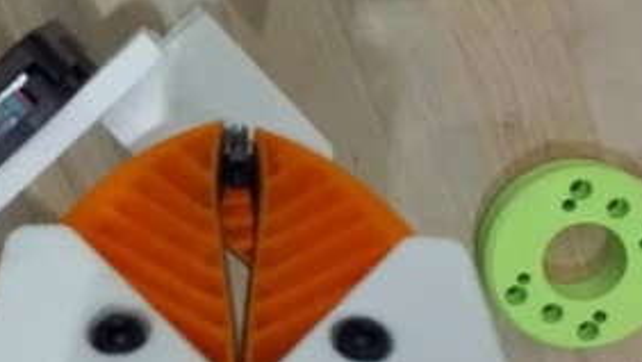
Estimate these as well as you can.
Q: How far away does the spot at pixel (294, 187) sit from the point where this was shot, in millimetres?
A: 174 millimetres
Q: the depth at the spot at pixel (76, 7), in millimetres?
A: 365 millimetres
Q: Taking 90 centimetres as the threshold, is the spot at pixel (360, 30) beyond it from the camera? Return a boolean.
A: false
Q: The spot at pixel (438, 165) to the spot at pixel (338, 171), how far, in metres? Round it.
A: 0.23 metres
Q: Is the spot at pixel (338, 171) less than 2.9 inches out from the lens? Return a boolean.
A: false
